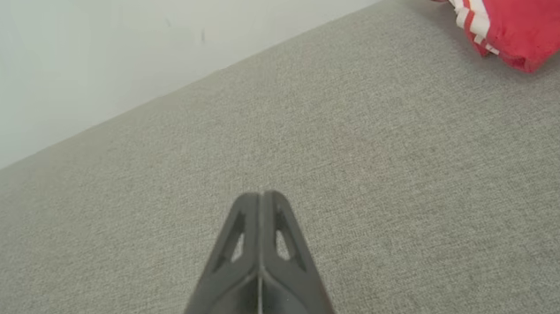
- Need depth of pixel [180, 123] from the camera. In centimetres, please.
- Its depth is about 38.0 centimetres.
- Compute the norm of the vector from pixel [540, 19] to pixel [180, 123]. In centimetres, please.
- Straight line: 27.1 centimetres.
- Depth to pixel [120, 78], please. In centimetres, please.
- Pixel [120, 78] sits about 65.0 centimetres away.
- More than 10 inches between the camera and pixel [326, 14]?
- Yes
